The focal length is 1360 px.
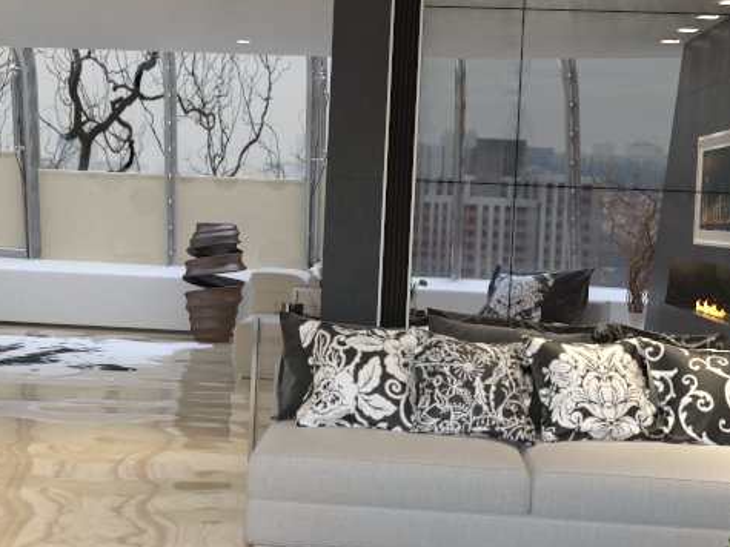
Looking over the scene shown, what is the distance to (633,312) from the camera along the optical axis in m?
6.92

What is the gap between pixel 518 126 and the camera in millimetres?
6892

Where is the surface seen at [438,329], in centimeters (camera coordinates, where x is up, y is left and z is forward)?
(-27, -35, 663)

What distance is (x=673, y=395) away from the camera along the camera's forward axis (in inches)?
247

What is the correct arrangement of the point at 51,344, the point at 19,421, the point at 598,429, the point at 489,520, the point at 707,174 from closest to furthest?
the point at 489,520 < the point at 598,429 < the point at 707,174 < the point at 19,421 < the point at 51,344

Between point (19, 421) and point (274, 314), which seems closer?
point (274, 314)

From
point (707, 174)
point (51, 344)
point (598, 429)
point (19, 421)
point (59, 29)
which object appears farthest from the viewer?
point (51, 344)

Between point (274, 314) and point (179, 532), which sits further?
point (274, 314)

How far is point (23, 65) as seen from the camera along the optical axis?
14225 mm

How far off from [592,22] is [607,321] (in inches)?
58.8

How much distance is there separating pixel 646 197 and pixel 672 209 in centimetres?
14

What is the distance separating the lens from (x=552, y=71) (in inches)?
271

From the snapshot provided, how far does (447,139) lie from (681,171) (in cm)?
116

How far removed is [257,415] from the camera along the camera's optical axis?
279 inches

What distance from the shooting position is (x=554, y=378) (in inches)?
245

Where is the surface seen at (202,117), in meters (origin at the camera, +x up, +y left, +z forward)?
(1.69, 1.76, 14.62)

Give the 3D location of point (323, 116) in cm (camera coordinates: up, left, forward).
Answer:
(165, 44, 1428)

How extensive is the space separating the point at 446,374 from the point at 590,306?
1.14m

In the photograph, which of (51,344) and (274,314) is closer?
(274,314)

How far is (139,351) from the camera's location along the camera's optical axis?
1278 cm

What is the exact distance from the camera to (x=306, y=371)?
20.9 ft

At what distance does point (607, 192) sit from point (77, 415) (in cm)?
391

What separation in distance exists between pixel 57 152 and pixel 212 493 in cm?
887
